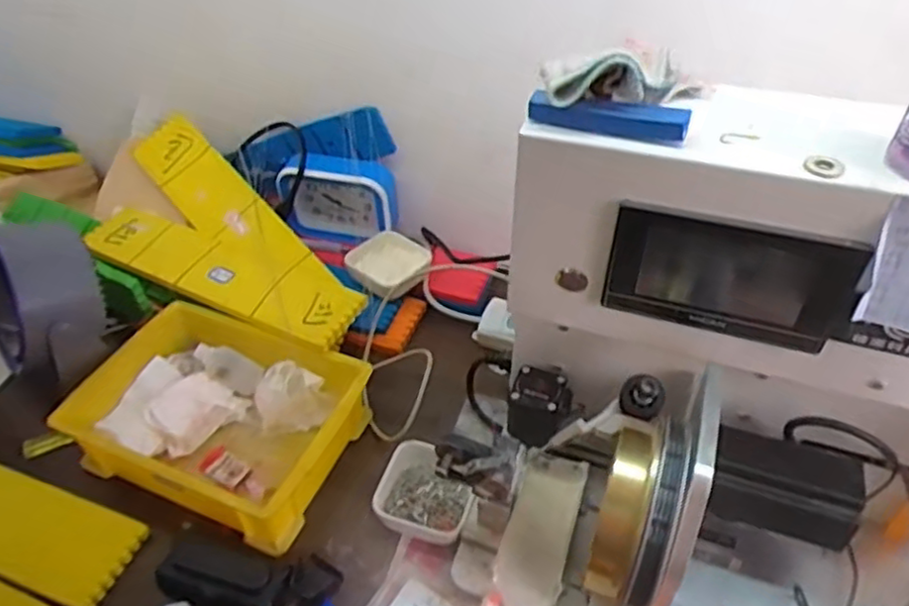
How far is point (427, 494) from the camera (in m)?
0.585
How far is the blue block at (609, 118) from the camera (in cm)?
39.7
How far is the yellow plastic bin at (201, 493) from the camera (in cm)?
64.3
